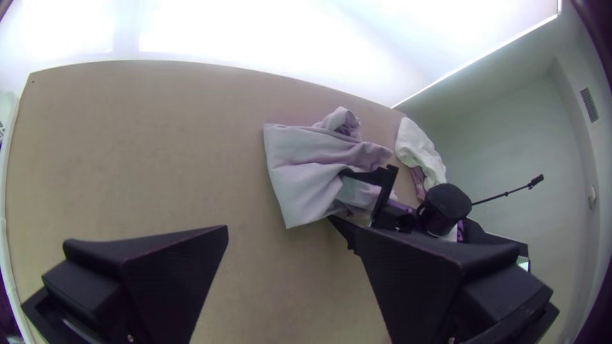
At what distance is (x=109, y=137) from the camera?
0.771 feet

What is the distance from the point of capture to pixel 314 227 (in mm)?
388

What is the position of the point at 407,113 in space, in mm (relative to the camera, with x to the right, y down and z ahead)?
(747, -403, 1231)

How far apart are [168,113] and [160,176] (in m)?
0.10

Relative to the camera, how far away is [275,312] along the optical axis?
0.30 m

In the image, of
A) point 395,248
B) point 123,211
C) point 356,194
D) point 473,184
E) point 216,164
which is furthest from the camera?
point 473,184

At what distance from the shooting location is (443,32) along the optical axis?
0.57 m

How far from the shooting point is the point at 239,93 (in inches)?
15.17

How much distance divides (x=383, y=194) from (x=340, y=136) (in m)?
0.14

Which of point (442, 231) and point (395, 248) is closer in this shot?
point (395, 248)

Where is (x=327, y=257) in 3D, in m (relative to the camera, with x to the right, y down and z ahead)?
(0.068, 0.149, 0.383)

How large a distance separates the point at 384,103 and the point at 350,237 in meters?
1.02

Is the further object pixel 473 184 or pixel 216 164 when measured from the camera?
pixel 473 184

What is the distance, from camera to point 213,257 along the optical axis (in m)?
0.09

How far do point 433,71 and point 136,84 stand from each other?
46.28 inches

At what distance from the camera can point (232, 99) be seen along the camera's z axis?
14.68 inches

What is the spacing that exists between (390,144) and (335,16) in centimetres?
44.5

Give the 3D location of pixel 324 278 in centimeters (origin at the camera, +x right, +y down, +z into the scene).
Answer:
(6.1, 18.4, 36.6)

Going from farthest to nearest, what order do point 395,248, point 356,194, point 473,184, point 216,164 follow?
1. point 473,184
2. point 356,194
3. point 216,164
4. point 395,248

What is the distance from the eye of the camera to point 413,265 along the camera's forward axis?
0.198 ft

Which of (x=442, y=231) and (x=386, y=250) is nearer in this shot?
(x=386, y=250)

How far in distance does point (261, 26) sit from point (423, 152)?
26.04 inches

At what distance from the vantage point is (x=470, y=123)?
1.37m
